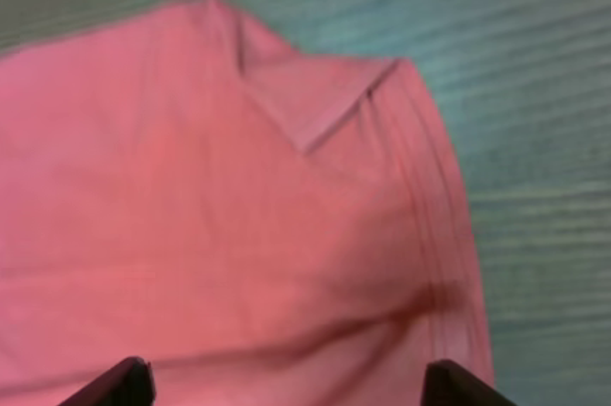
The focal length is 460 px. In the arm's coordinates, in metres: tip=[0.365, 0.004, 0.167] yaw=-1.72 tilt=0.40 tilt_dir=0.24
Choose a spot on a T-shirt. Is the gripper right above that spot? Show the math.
T-shirt: pixel (160, 189)
Going straight down, the gripper lands at: (334, 257)
Offset right in the picture ≈ -0.110 m
Offset up in the picture ≈ 0.039 m
Picture right, in the arm's axes = (cos(yaw), sin(yaw)) = (cos(-1.72), sin(-1.72)) = (-0.149, -0.989)
Picture up, in the arm's axes = (-sin(yaw), cos(yaw)) = (0.989, -0.149)
Move = offset right * picture right + offset up * picture up = -0.110 * (-0.149, -0.989) + 0.039 * (0.989, -0.149) = (0.055, 0.103) m
Goal = tip + move = (0.365, 0.004) + (0.055, 0.103) = (0.420, 0.107) m
Length of the move = sqrt(0.055^2 + 0.103^2) = 0.117 m
Lined up (within 0.02 m)? 0.117 >= 0.02, so no
